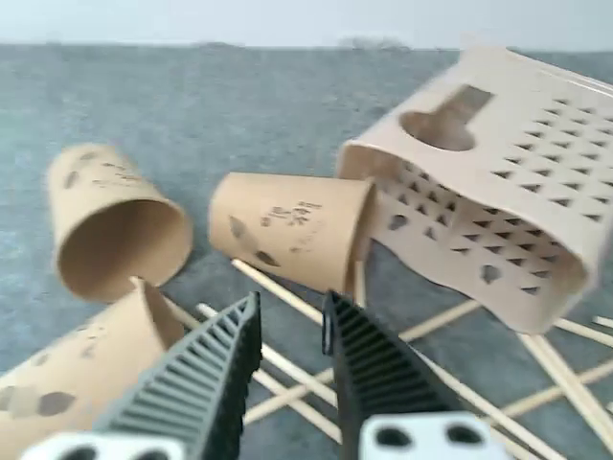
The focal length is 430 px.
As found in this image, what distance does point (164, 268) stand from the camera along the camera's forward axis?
27.0 cm

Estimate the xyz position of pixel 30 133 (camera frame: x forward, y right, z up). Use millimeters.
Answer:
(358, -227, 81)

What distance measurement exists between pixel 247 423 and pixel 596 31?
1.669 feet

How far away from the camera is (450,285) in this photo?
0.263 meters

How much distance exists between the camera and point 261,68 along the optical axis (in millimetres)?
418

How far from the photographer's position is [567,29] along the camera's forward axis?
449 millimetres

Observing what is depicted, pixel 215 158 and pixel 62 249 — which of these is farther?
pixel 215 158

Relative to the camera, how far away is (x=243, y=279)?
0.270 meters

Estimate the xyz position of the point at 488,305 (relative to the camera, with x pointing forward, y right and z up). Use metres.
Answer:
(0.257, 0.108, -0.043)

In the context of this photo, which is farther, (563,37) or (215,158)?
(563,37)

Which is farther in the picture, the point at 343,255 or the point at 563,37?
the point at 563,37

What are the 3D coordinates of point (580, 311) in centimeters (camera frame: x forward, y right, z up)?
(25.7, 16.3, -4.8)

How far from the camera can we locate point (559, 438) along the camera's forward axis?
0.706 ft

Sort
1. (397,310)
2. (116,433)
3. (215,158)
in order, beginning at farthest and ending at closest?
(215,158), (397,310), (116,433)

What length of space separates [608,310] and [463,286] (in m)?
0.087

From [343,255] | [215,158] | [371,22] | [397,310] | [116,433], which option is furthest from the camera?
[371,22]

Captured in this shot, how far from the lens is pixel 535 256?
0.261 m

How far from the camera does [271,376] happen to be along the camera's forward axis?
0.762 feet

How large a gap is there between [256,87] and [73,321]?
25.1 cm

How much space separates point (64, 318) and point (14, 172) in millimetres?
145

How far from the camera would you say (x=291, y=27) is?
1.422 ft

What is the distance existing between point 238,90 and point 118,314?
0.269m

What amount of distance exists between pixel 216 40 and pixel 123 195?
27.8 centimetres
